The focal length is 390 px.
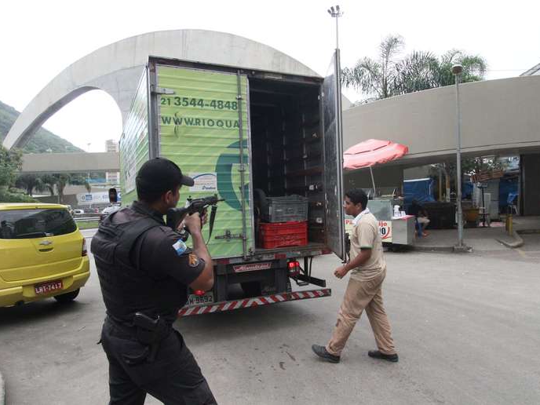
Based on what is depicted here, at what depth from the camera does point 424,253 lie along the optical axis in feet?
35.9

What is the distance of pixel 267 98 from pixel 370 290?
402 centimetres

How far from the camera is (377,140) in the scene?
44.9 feet

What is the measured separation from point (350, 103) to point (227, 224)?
89.5 feet

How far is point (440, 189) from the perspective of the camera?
22035 mm

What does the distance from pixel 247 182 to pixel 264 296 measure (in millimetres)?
1420

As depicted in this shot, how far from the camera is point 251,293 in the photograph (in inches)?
219

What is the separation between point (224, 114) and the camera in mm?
4765

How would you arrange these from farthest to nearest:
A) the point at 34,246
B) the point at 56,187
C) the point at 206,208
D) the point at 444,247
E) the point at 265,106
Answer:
the point at 56,187 > the point at 444,247 > the point at 265,106 > the point at 34,246 > the point at 206,208

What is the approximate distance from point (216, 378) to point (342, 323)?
4.21 ft

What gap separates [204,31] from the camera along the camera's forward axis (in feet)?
116

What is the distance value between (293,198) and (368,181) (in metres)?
10.8

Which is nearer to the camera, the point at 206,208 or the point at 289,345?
the point at 206,208

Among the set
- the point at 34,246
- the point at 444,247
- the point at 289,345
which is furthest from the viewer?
the point at 444,247

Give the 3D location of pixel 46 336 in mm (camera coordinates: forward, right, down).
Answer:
(4888, -2838, 1700)

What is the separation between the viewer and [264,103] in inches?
269

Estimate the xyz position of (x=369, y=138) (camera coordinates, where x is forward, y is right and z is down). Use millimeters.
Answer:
(14115, 3592, -2317)

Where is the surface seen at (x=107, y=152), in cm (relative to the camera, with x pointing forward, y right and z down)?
(3626, -1524, -469)

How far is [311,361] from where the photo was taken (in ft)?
12.7

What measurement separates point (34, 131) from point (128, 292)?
5498 centimetres

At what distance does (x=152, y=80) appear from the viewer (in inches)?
170

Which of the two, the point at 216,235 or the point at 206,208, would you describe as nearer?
the point at 206,208

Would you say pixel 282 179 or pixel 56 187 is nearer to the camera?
pixel 282 179
